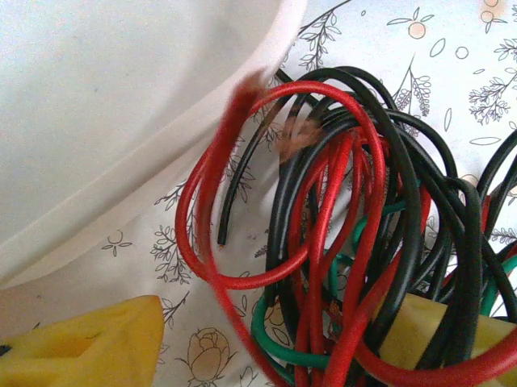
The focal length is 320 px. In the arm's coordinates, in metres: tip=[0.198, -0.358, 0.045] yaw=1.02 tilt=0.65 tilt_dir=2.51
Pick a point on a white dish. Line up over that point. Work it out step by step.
White dish: at (115, 89)
Going straight down, the gripper lands at: (267, 308)
Gap right in the image: about -0.059 m
Gap up in the image: about 0.085 m
Image right, in the arm's axes = (cos(yaw), sin(yaw)) = (cos(1.02), sin(1.02)) = (0.523, 0.852)
Image up, in the arm's axes = (-sin(yaw), cos(yaw)) = (-0.852, 0.523)
Move = gap right * image right + gap up * image up = -0.059 * (0.523, 0.852) + 0.085 * (-0.852, 0.523) = (-0.103, -0.006) m
Target = tip + move = (0.198, -0.358) + (-0.103, -0.006) = (0.095, -0.364) m
Length of the move = sqrt((-0.103)^2 + (-0.006)^2) = 0.103 m
Lined up before the move (within 0.02 m)? 0.103 >= 0.02, so no
